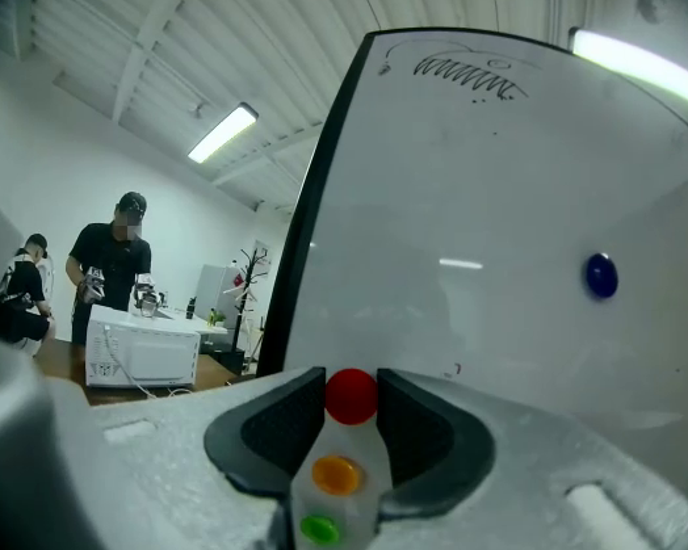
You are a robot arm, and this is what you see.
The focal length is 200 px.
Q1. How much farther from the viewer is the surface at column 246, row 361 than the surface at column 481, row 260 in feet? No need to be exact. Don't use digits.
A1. eight feet

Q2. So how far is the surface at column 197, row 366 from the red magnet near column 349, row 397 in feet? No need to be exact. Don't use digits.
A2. four feet

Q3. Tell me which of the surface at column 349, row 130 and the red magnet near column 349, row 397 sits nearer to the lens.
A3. the red magnet near column 349, row 397

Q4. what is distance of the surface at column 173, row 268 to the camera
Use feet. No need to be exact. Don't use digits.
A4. seven feet

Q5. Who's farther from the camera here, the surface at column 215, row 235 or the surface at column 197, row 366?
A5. the surface at column 215, row 235

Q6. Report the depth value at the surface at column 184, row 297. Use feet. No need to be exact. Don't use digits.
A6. eight feet

